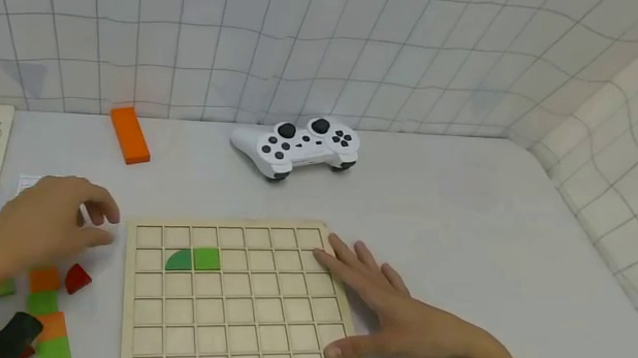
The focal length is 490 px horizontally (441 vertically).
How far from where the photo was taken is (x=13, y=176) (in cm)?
48.2

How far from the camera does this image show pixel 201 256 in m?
0.502

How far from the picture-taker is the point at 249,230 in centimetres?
54.2

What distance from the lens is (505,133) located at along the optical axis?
0.778 meters

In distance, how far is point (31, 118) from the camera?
53.8cm

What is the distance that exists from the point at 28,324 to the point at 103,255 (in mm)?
114

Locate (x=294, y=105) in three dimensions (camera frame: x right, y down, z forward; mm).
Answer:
(-32, -106, 642)

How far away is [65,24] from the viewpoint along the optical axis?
46.9 cm

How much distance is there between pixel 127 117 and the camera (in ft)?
1.903

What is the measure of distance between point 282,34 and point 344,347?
360 mm

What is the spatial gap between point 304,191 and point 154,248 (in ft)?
0.656

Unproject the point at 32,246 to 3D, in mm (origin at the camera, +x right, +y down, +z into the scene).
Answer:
(-206, 56, 329)

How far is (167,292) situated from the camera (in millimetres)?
467

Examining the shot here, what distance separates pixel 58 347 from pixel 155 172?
230mm

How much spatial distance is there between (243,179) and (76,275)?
22.6 cm

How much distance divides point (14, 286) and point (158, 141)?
24.7 centimetres

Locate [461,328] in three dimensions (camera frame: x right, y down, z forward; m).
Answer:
(0.117, 0.139, 0.464)

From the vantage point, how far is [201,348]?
44.5cm
